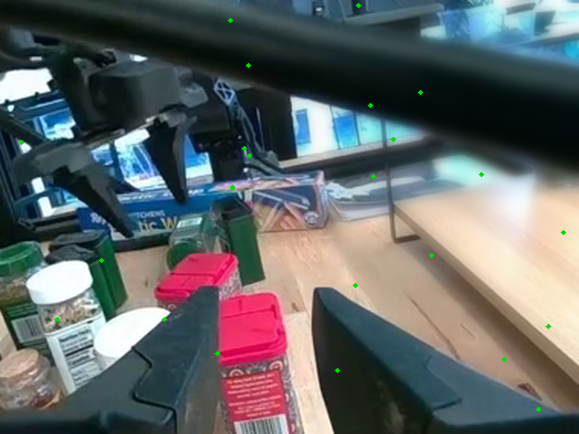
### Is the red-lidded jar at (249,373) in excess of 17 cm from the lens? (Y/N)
Y

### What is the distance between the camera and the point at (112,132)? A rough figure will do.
38 cm

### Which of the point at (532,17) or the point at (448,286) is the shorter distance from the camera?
the point at (448,286)

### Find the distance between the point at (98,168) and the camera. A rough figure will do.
37 cm

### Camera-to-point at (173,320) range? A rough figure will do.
8 cm

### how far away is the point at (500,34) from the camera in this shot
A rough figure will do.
223 cm

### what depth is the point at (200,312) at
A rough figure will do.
9 cm

